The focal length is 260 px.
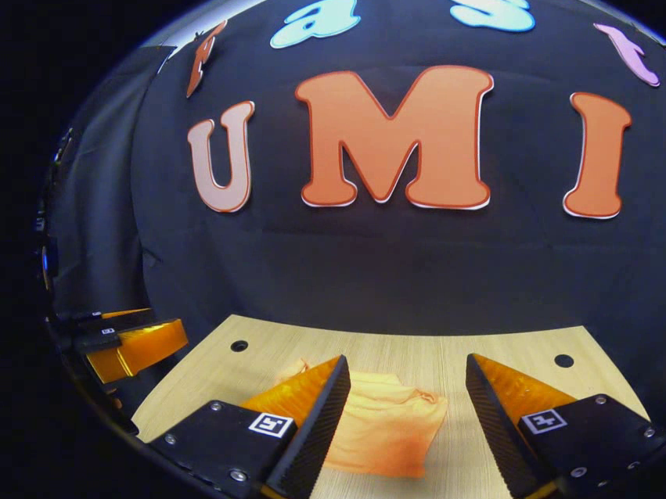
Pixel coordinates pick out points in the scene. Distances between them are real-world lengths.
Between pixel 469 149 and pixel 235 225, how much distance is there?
539mm

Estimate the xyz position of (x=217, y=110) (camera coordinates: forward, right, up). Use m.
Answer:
(0.463, -0.307, 0.362)

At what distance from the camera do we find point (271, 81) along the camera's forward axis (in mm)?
388

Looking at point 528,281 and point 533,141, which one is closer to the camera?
point 533,141

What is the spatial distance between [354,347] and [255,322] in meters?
0.33

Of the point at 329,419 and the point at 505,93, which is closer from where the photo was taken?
the point at 329,419

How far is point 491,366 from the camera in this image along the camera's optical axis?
10.3 centimetres

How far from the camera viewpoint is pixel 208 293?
28.85 inches

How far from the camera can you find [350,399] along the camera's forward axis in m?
0.39

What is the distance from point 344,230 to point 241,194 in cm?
26.0

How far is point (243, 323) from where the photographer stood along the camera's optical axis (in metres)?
0.72

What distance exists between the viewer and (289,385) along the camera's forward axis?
0.11 metres

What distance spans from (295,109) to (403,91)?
0.20 metres

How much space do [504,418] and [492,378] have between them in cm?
3.6

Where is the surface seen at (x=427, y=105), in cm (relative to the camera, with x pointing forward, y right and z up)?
(31.7, 13.2, 26.3)

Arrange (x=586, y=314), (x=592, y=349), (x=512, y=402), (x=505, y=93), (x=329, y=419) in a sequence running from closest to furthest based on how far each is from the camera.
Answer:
(x=512, y=402), (x=329, y=419), (x=505, y=93), (x=592, y=349), (x=586, y=314)

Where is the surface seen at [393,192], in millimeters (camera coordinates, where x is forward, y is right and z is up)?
(413, 101, 112)

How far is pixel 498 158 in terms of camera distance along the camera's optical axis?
0.32 meters

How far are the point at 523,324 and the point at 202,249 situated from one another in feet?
2.93

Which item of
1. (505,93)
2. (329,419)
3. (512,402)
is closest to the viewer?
(512,402)

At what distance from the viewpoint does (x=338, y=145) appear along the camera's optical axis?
40.2cm

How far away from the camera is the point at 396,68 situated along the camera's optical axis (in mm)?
301

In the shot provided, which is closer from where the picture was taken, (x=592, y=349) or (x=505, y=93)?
(x=505, y=93)
